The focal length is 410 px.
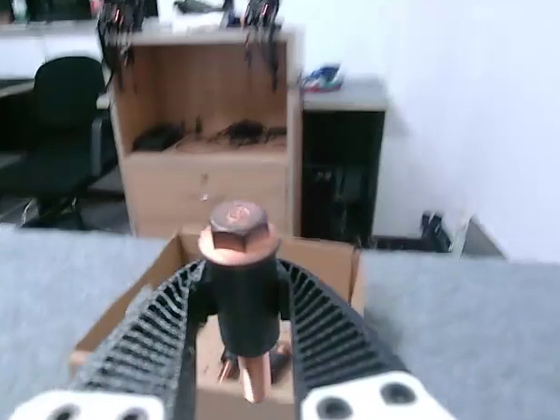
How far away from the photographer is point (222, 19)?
4.486ft

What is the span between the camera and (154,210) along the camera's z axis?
4.512 ft

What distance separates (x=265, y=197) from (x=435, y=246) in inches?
26.16

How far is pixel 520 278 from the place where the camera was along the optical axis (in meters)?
0.45

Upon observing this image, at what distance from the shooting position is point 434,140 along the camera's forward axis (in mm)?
1532

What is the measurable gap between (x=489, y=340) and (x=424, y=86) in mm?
1345

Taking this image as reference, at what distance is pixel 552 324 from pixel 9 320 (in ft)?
1.69

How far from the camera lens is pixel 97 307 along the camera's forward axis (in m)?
0.41

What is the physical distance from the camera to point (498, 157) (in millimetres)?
1186

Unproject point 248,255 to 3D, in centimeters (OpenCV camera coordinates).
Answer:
(-0.8, 1.2, 10.9)

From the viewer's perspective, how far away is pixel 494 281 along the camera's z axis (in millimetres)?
452

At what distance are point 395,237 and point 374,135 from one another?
1.570 feet

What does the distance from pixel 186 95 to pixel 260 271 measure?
5.054 ft

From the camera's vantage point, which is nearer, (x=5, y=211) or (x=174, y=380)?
(x=174, y=380)

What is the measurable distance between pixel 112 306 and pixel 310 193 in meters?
1.32

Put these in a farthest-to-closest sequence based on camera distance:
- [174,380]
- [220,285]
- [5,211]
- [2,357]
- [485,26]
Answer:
1. [5,211]
2. [485,26]
3. [2,357]
4. [220,285]
5. [174,380]

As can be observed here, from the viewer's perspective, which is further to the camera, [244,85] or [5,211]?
[5,211]

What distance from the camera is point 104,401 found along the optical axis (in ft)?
0.24

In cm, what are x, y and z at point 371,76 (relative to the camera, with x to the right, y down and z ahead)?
(38.0, -55.6, 172.6)

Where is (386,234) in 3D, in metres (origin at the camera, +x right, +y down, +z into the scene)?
(0.445, 0.100, 1.734)

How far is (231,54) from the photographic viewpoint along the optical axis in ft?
4.76

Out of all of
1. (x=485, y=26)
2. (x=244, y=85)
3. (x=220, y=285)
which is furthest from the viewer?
(x=244, y=85)

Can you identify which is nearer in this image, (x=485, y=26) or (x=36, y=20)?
(x=485, y=26)
